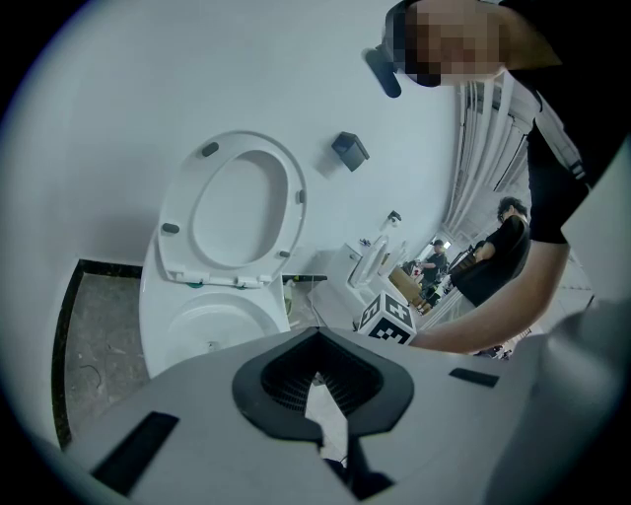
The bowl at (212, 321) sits 0.393 m from the camera.
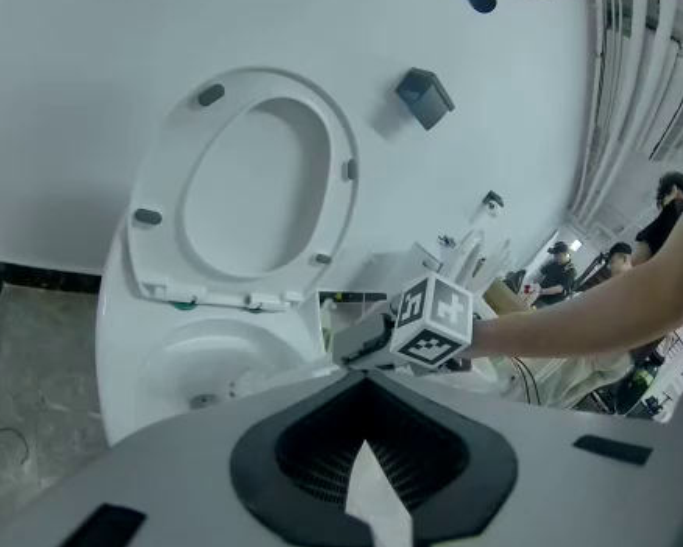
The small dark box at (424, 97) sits 0.586 m from the camera.
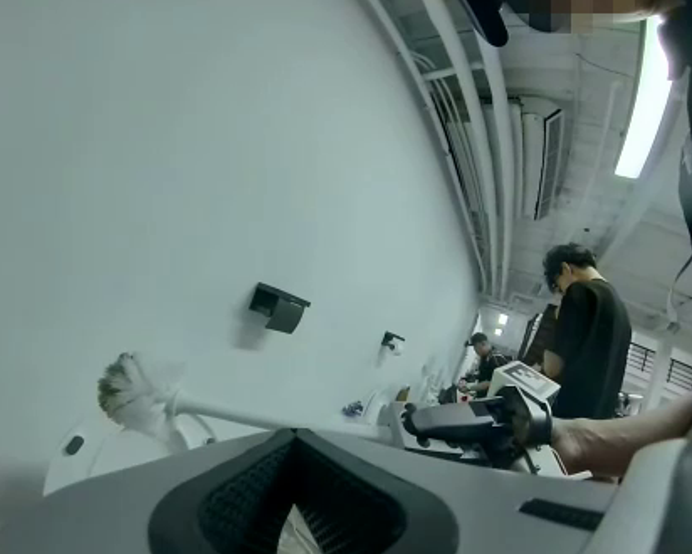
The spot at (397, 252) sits 1.744 m from the camera.
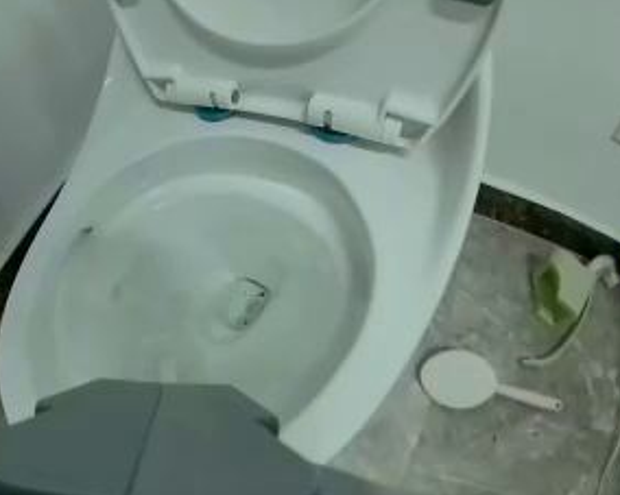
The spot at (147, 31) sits 0.310 m from the camera.
